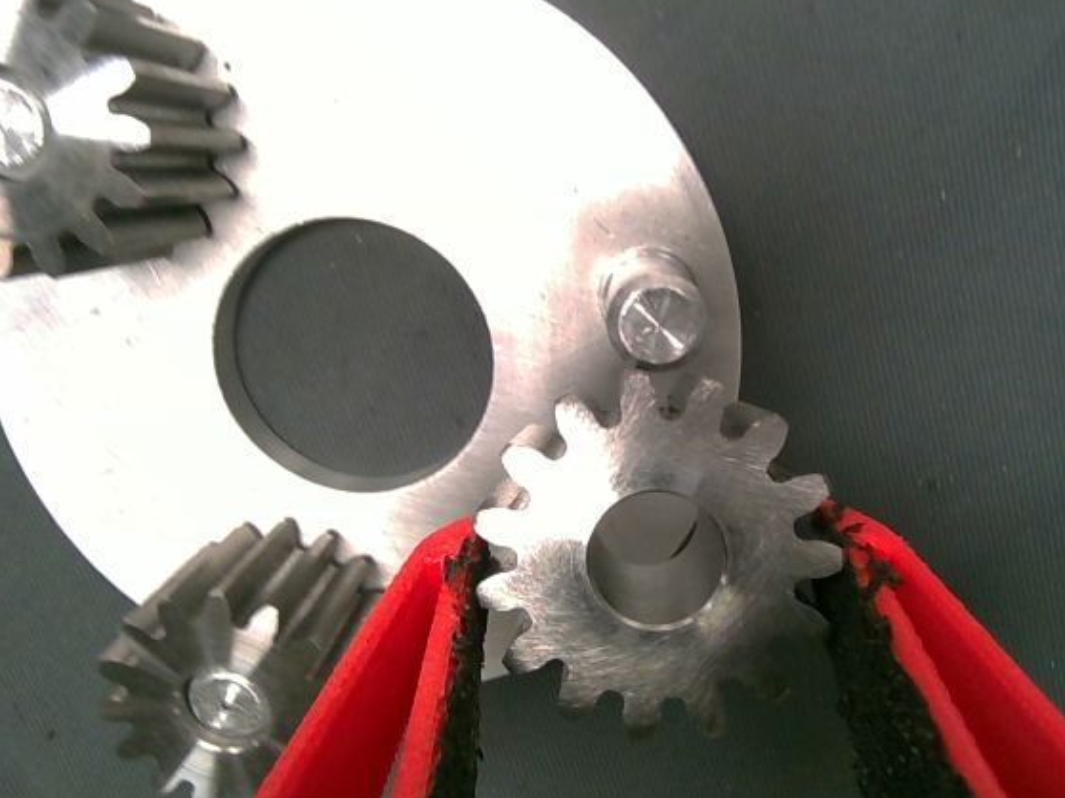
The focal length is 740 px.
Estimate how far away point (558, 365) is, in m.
0.13
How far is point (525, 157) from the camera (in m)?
0.12
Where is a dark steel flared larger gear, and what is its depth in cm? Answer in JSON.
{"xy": [220, 663], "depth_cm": 11.0}
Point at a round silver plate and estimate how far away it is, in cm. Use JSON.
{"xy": [422, 100], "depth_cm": 12.0}
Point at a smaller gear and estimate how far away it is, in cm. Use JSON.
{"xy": [96, 144], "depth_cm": 9.6}
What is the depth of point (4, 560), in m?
0.14
